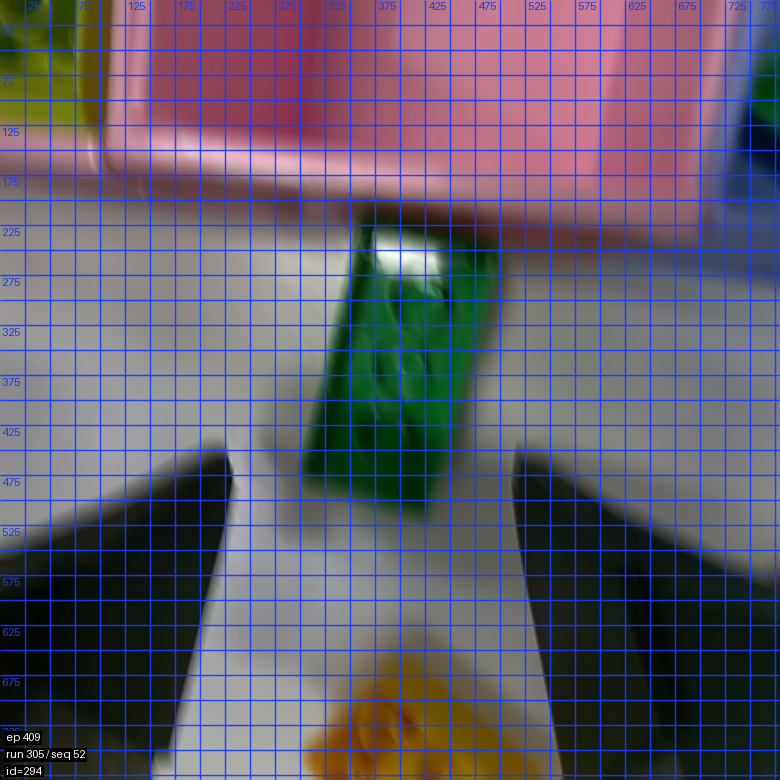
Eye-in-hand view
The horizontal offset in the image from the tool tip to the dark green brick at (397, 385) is 0.6 cm right.
